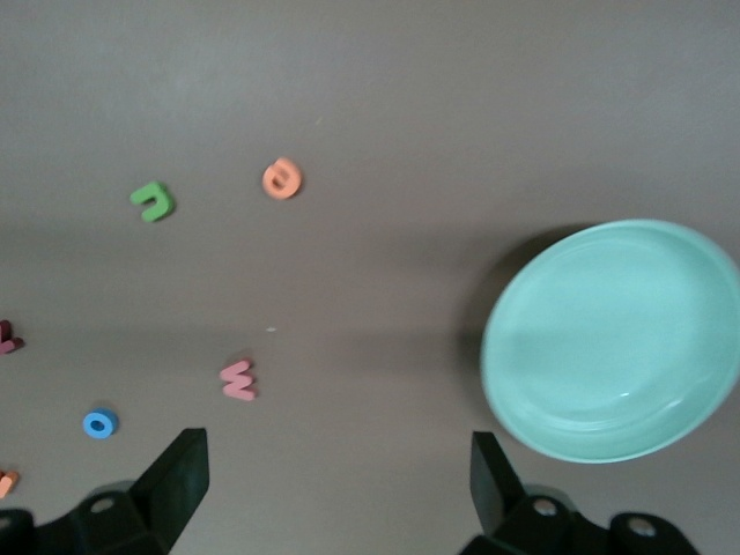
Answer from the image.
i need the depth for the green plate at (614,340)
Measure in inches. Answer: 14.0
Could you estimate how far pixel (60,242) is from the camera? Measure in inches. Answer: 13.4
